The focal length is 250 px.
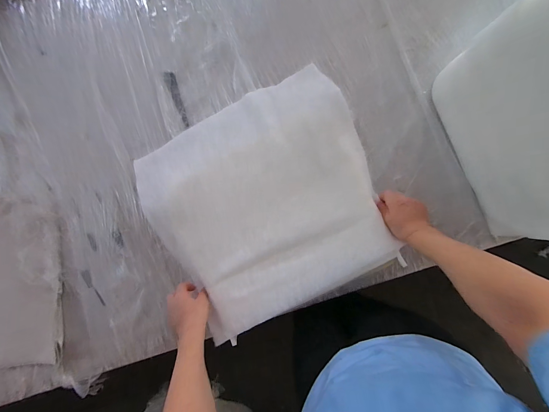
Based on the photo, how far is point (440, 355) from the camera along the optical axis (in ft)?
1.370

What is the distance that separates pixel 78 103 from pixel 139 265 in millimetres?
467

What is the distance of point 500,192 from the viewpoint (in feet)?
1.745

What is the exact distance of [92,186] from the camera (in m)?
0.679

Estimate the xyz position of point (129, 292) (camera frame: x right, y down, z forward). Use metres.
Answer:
(-0.400, 0.237, 0.680)

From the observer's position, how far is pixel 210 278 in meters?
0.593

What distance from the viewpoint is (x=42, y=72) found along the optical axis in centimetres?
67.8

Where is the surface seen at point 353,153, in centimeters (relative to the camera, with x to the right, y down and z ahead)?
(17.6, -11.6, 55.4)

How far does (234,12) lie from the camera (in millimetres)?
651

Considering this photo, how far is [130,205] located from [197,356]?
0.435m

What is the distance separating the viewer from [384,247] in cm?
55.2

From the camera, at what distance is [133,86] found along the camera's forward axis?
0.669 metres

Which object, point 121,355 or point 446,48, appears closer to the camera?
point 446,48

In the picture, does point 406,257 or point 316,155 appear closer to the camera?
point 316,155

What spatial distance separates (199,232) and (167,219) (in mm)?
80

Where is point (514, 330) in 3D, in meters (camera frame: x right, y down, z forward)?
(0.313, 0.162, 0.323)

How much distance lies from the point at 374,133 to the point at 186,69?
0.519 meters

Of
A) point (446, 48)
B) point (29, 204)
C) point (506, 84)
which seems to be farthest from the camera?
point (29, 204)

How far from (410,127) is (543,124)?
0.829 feet

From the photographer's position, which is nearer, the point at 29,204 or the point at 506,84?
the point at 506,84

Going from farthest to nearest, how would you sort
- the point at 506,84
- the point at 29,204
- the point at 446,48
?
the point at 29,204 > the point at 446,48 > the point at 506,84

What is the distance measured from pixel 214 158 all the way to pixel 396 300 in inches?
22.69

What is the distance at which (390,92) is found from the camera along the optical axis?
62.9 cm
